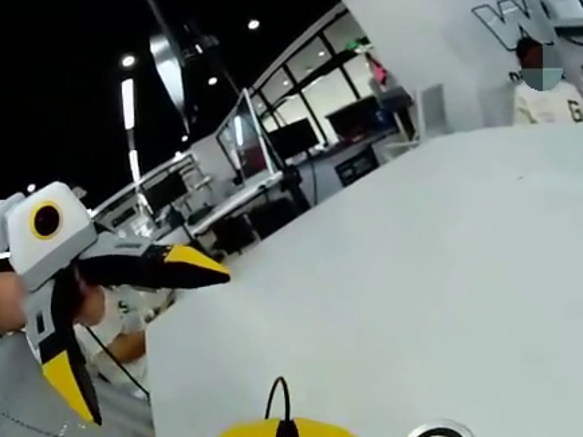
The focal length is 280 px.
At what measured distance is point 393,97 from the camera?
6.823ft

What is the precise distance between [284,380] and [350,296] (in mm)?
111

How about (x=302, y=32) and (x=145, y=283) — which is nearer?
(x=145, y=283)

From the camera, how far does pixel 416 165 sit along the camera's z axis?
2.115 feet

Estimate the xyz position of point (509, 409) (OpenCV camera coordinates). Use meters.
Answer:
(0.122, 0.094, 0.093)

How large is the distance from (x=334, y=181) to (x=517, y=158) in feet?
5.40

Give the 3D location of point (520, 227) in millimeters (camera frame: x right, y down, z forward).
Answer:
(242, -6, 230)

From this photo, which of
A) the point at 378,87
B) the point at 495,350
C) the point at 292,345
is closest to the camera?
the point at 495,350

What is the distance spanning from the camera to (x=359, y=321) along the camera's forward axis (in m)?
0.23

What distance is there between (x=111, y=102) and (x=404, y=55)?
2.81 m

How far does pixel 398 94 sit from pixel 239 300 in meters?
2.23

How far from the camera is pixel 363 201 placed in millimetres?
560

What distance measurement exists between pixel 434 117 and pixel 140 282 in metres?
1.81

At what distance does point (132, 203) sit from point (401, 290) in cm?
464.2

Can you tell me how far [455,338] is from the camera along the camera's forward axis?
0.16 metres

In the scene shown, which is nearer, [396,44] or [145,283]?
[145,283]

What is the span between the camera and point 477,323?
16.2cm

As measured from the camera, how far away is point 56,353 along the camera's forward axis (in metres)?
0.11

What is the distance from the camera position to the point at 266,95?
436.3 cm

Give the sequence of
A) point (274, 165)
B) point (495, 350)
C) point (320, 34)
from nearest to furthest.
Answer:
1. point (495, 350)
2. point (274, 165)
3. point (320, 34)

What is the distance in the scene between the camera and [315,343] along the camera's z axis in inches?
9.18

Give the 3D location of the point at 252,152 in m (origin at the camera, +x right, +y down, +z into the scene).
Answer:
(-0.106, -0.187, 0.772)

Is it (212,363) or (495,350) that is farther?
(212,363)
